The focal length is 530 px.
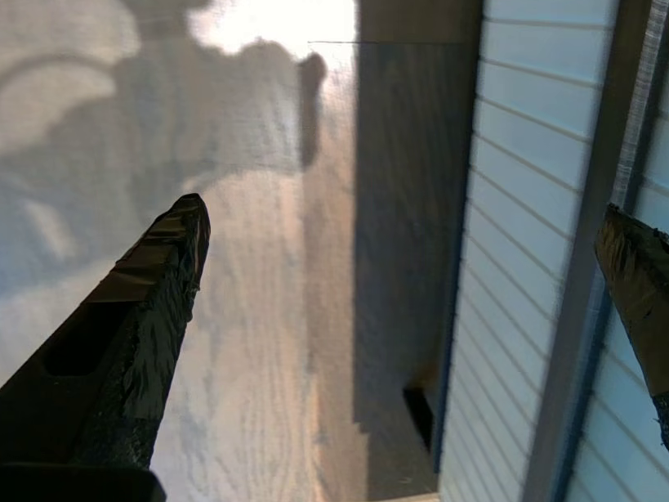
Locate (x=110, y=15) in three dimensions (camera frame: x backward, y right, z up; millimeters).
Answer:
(-361, -152, 160)

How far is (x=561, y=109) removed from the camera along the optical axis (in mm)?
210

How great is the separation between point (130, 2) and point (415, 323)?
0.35 metres

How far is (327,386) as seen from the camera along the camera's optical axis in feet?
1.70

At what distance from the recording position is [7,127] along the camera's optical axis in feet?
1.25

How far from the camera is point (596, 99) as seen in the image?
179 mm

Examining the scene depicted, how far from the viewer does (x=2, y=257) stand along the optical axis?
41.8cm

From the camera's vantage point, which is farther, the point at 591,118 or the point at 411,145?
the point at 411,145

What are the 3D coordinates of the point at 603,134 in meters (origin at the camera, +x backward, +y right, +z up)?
(-0.175, 0.092, 0.040)

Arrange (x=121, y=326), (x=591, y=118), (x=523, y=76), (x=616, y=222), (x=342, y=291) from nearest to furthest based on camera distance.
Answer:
(x=121, y=326) → (x=616, y=222) → (x=591, y=118) → (x=523, y=76) → (x=342, y=291)

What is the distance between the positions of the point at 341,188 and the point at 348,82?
8.5 centimetres

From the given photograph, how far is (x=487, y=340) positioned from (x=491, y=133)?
12.1cm

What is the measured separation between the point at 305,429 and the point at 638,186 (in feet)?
1.44

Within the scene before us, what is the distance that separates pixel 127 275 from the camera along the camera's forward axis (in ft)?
0.33

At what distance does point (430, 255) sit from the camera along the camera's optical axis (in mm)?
478

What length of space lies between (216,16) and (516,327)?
290mm

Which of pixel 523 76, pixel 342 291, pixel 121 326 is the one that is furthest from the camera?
pixel 342 291

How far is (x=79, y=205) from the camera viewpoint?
41.1 cm

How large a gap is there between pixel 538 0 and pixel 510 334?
163 mm

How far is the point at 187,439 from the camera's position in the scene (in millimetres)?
518

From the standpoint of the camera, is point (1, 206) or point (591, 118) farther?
point (1, 206)

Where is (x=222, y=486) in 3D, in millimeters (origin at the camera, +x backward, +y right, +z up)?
(-548, -116, -244)
